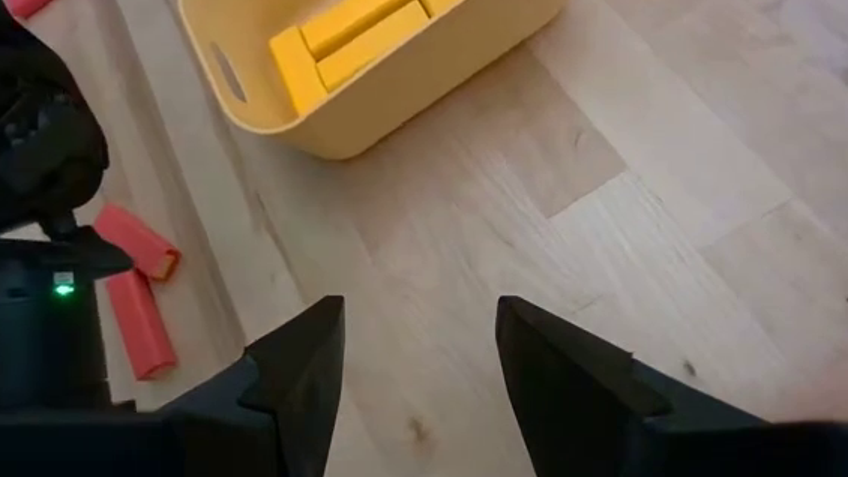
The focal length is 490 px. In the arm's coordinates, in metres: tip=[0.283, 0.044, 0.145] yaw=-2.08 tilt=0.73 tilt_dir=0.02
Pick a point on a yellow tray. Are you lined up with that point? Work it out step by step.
Yellow tray: at (242, 2)
Spot straight below the gripper: (523, 332)
Error right in the image: about -0.148 m
Error up in the image: about 0.204 m
Image right, in the arm's axes = (cos(yaw), sin(yaw)) = (cos(-2.08), sin(-2.08)) = (-0.487, -0.873)
Image up, in the arm's axes = (-sin(yaw), cos(yaw)) = (0.873, -0.487)
Move = error right * image right + error up * image up = -0.148 * (-0.487, -0.873) + 0.204 * (0.873, -0.487) = (0.250, 0.030) m
Target = tip + move = (0.283, 0.044) + (0.250, 0.030) = (0.533, 0.074) m
Length of the move = sqrt(0.250^2 + 0.030^2) = 0.252 m
Lined up (within 0.02 m)? 0.252 >= 0.02, so no
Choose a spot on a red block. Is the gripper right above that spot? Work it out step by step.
Red block: at (147, 345)
Spot straight below the gripper: (523, 332)
Error right in the image: about -0.227 m
Error up in the image: about -0.005 m
Image right, in the arm's axes = (cos(yaw), sin(yaw)) = (cos(-2.08), sin(-2.08)) = (-0.487, -0.873)
Image up, in the arm's axes = (-sin(yaw), cos(yaw)) = (0.873, -0.487)
Move = error right * image right + error up * image up = -0.227 * (-0.487, -0.873) + (-0.005) * (0.873, -0.487) = (0.106, 0.201) m
Target = tip + move = (0.283, 0.044) + (0.106, 0.201) = (0.389, 0.245) m
Length of the move = sqrt(0.106^2 + 0.201^2) = 0.227 m
Lined up (within 0.02 m)? 0.227 >= 0.02, so no
